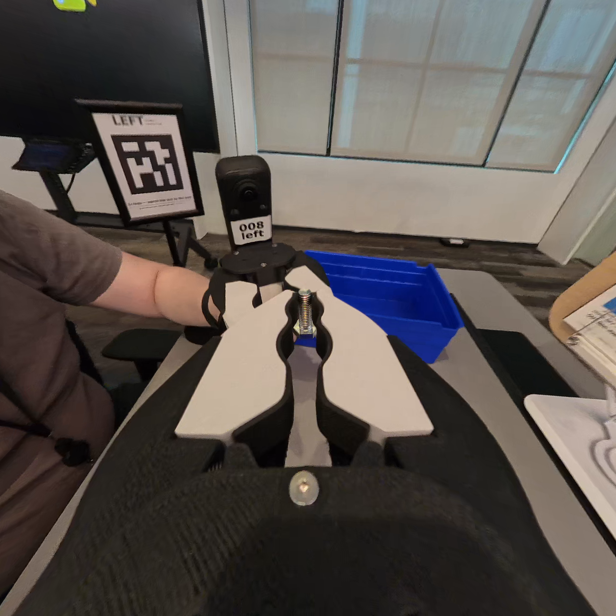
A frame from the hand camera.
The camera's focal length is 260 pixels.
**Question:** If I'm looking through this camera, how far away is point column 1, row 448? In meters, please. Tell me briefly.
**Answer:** 0.291 m, roughly.

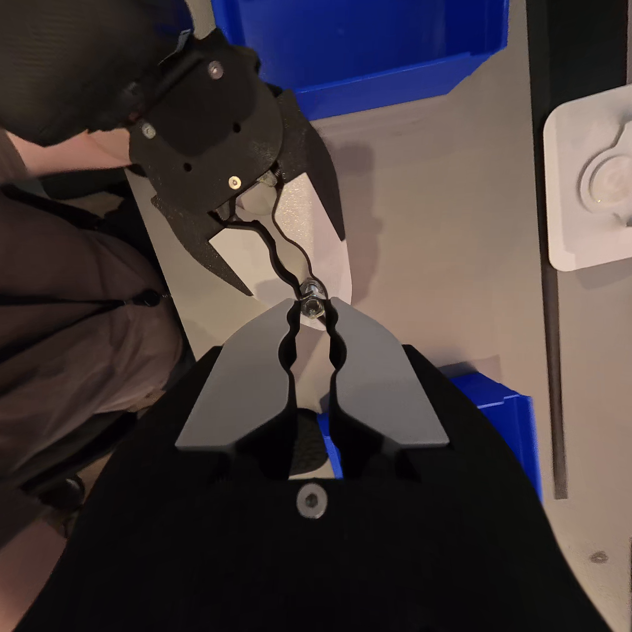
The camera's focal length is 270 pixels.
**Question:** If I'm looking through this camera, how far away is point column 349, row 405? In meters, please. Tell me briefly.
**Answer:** 0.074 m, roughly.

